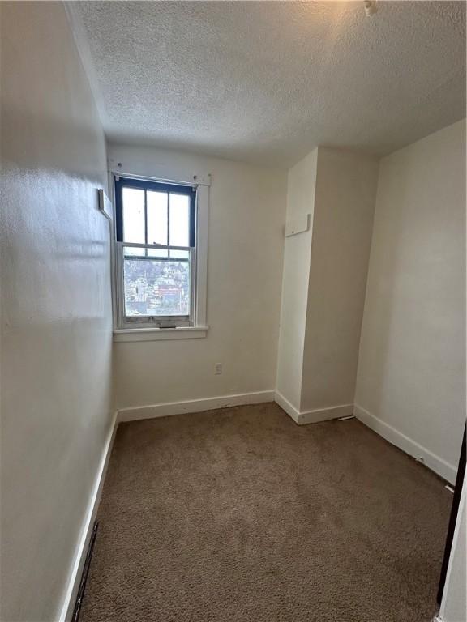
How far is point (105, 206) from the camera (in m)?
1.695
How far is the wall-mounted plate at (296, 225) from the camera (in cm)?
237.9
